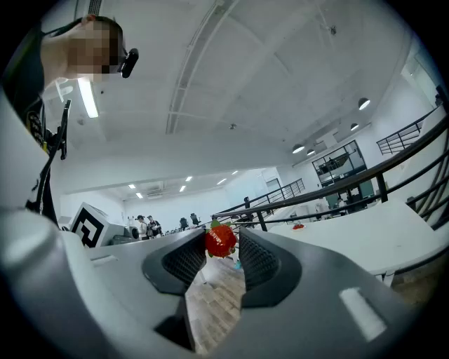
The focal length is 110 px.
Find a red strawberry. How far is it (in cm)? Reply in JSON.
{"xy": [221, 239], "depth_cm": 9.1}
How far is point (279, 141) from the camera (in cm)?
493.2
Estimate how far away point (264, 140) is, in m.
4.710
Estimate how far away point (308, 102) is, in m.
2.937
